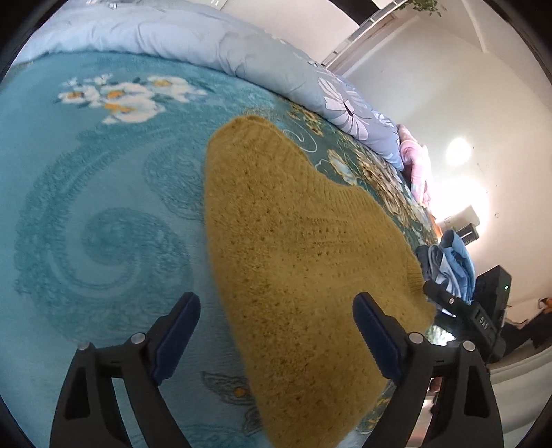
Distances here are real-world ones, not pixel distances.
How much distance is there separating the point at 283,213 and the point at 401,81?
305.1cm

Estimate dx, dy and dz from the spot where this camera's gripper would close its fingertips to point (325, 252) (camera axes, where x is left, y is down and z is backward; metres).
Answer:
(-0.038, -0.024, -0.024)

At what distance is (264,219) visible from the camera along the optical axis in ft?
0.434

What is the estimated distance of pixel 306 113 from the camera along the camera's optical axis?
1.338 feet

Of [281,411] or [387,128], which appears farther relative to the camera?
[387,128]

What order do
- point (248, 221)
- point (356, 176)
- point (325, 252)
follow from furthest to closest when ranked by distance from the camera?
point (356, 176) > point (325, 252) > point (248, 221)

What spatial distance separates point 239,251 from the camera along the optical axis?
0.382ft

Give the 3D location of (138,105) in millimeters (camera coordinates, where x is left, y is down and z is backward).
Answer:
(161, -158, -176)

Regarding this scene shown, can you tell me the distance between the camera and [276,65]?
348mm

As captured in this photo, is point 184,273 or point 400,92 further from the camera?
point 400,92

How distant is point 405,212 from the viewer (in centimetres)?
52.1

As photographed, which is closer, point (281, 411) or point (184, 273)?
point (281, 411)

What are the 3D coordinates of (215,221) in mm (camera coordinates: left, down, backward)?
(35, -10, -123)

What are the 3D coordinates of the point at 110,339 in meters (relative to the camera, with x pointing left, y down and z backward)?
(0.098, 0.061, -0.087)

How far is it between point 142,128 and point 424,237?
2.377ft

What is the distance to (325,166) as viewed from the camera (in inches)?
13.05

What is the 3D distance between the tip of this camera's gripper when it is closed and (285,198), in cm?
6.5

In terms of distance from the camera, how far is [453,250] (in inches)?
13.06

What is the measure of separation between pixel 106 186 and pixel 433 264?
544 millimetres

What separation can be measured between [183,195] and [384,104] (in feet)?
9.652

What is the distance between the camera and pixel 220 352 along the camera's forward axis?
4.91 inches

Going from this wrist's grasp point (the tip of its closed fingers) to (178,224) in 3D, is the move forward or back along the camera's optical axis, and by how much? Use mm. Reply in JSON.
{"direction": "forward", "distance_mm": 20}

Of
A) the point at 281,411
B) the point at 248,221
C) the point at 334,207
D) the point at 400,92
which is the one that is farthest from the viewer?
the point at 400,92

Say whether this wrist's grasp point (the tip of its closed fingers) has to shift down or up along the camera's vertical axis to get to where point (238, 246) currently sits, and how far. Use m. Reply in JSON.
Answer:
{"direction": "up", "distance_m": 0.030}

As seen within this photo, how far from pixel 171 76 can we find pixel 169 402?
0.392 meters

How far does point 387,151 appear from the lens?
605 millimetres

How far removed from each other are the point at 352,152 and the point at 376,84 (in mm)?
2822
